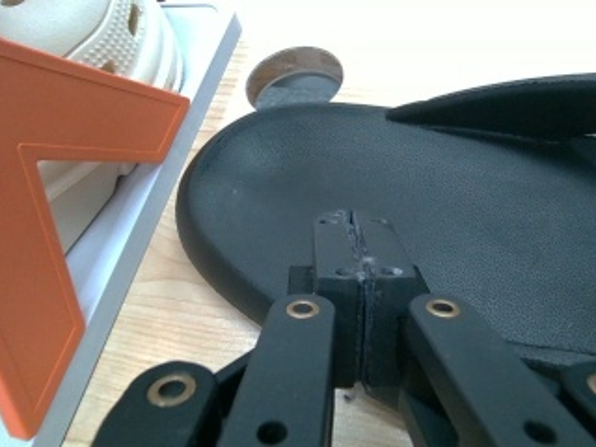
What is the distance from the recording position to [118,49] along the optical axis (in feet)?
0.550

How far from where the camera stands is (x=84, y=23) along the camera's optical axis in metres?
0.155

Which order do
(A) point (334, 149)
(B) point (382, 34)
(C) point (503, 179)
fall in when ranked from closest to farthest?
(C) point (503, 179), (A) point (334, 149), (B) point (382, 34)

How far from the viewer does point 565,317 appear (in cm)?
9.9

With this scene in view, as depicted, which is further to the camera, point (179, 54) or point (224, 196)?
point (179, 54)

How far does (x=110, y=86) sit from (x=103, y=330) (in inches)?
3.48

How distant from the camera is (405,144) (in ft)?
0.529

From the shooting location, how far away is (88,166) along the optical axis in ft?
0.521

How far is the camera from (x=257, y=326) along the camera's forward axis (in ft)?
0.464

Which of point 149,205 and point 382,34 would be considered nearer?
point 149,205

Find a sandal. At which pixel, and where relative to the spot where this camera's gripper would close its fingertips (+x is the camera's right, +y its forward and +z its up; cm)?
(518, 231), offset (5.6, 1.2, 0.4)

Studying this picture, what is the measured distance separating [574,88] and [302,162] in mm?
98

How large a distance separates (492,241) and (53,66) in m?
0.143

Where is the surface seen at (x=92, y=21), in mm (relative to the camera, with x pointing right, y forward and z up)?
(-79, 158, 78)

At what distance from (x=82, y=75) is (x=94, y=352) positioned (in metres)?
0.096

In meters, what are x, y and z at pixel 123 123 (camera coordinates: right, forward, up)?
(-0.065, 0.153, 0.037)

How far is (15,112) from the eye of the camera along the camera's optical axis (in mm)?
112

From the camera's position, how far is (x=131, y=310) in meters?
0.159
